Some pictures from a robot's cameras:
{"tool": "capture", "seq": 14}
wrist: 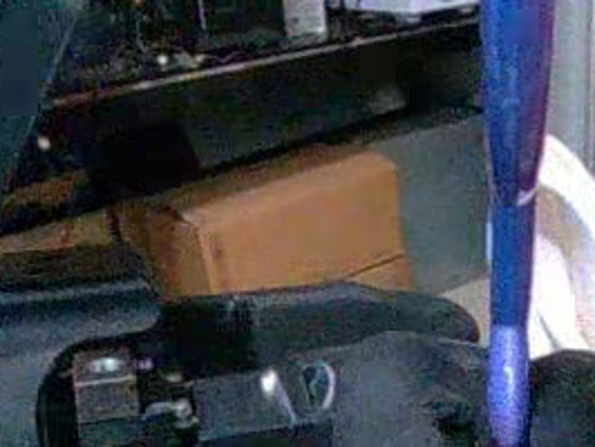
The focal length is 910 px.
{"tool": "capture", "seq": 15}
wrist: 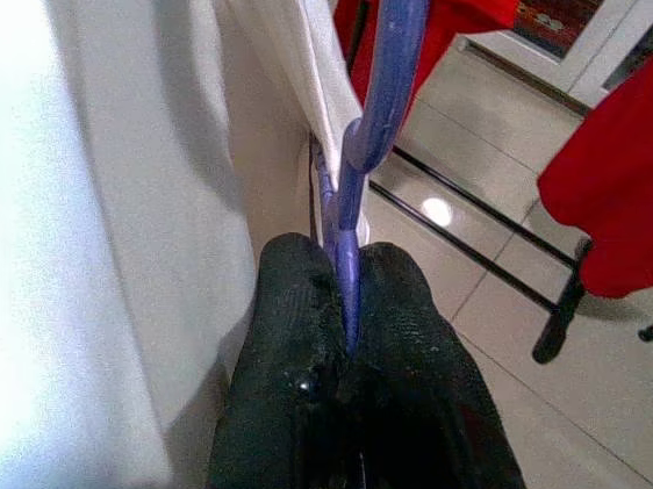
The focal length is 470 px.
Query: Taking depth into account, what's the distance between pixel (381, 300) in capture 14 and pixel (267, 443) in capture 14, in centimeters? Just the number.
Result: 4
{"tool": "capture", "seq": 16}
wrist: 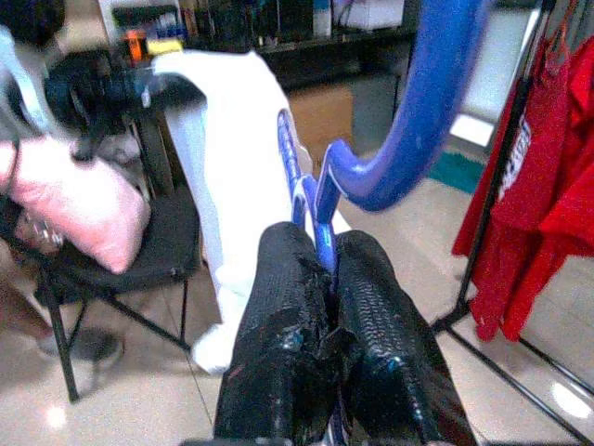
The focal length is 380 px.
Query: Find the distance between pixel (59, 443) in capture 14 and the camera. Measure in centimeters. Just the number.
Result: 15
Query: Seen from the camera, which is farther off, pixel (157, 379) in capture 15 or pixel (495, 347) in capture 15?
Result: pixel (495, 347) in capture 15
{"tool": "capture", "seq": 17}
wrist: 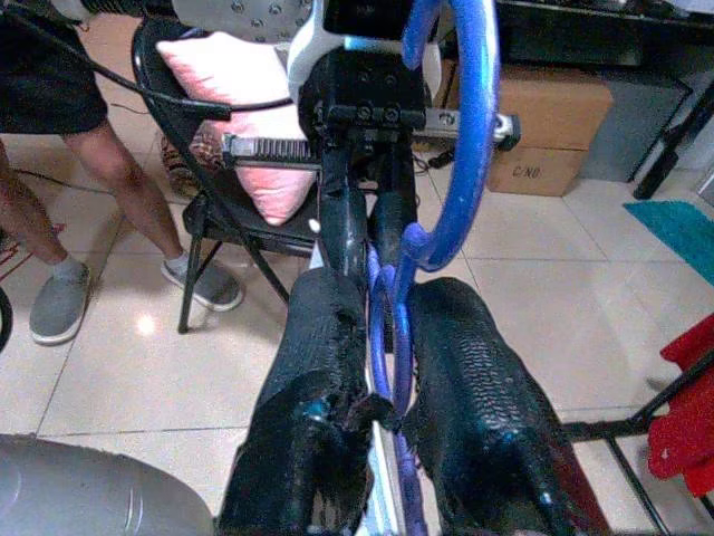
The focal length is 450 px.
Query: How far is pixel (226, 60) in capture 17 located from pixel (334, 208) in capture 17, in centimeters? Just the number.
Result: 75
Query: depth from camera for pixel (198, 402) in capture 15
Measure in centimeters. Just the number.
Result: 7
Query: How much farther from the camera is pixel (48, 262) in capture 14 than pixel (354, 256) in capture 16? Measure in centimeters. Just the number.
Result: 9
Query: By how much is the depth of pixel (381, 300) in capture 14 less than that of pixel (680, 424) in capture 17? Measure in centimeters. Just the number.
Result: 70
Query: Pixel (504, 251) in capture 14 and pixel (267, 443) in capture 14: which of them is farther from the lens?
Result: pixel (267, 443) in capture 14
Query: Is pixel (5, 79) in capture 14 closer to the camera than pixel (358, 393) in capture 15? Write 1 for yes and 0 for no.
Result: 0
